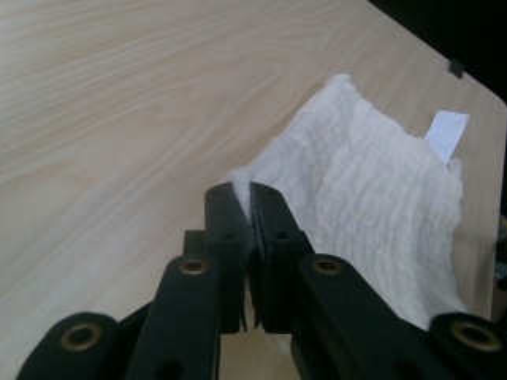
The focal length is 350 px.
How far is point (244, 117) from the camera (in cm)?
25.4
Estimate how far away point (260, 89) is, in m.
0.280
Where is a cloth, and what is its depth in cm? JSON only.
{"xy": [366, 186], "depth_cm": 24.8}
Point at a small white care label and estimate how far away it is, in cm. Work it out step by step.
Position in the image: (449, 122)
Endpoints: (432, 126), (459, 140)
Apparent span = sqrt((459 - 432)^2 + (140 - 126)^2) = 30 px
Actual span: about 3.2 cm
Depth = focal length * actual span / apparent span = 350 * 3.2 / 30 = 37.3 cm
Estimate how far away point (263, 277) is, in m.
0.078
